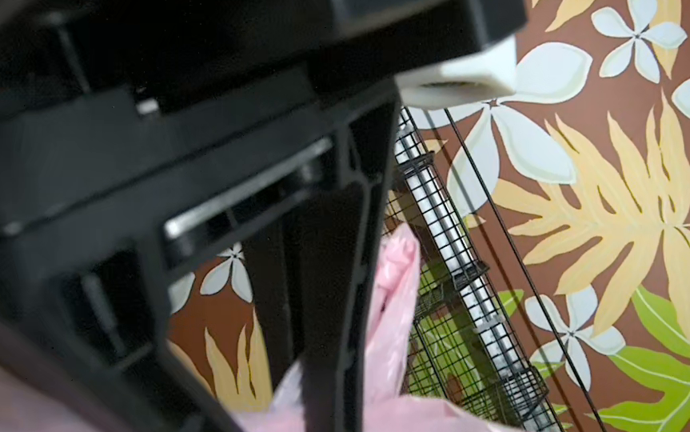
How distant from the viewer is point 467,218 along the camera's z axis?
592 mm

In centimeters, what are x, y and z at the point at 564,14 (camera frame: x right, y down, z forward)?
(24.5, -21.0, 57.1)

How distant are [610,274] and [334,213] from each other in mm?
558

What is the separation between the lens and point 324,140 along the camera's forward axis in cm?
7.3

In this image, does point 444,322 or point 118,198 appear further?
point 444,322

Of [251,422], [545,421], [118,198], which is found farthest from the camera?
[545,421]

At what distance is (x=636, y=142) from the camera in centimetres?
56.1

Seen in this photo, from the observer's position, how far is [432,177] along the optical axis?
1.861 feet

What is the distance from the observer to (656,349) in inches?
22.14

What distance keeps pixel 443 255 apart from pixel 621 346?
20.8 centimetres

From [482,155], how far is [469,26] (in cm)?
54.6

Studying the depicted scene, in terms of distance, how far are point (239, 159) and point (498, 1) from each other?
0.035 meters

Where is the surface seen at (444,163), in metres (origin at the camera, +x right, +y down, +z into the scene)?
(0.113, -0.056, 0.593)

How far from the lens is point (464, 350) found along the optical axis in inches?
23.14

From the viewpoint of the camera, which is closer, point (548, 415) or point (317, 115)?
point (317, 115)

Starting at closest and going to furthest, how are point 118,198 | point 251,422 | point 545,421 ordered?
1. point 118,198
2. point 251,422
3. point 545,421

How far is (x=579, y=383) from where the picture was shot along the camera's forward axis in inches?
22.59

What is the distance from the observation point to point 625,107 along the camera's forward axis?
22.14 inches

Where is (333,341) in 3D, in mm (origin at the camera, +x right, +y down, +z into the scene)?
(-2, 20, 95)

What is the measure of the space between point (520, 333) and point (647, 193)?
194mm

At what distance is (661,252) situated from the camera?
0.559 meters

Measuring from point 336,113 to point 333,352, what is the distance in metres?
0.041

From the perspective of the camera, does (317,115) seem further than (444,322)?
No
